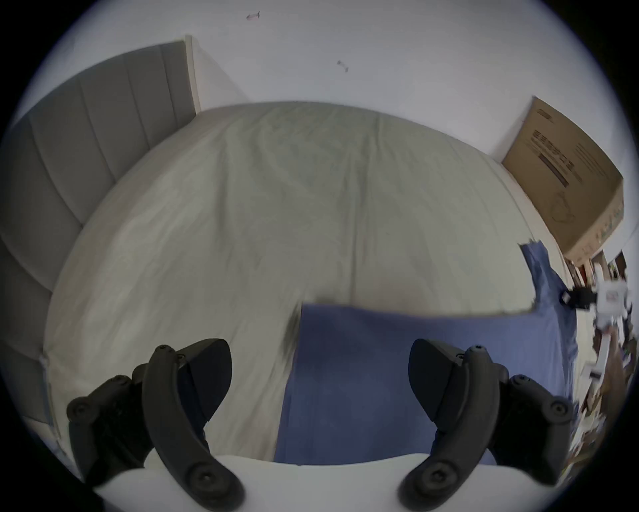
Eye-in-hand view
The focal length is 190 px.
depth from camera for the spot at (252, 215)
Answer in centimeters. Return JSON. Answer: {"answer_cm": 21.3}
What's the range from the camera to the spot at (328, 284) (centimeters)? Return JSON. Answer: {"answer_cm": 17.5}
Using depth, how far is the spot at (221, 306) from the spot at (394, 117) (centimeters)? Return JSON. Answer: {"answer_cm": 78.6}
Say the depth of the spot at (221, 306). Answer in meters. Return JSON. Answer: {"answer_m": 0.152}
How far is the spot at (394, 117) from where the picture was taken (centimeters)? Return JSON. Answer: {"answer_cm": 55.1}
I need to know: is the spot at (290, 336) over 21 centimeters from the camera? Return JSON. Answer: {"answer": false}
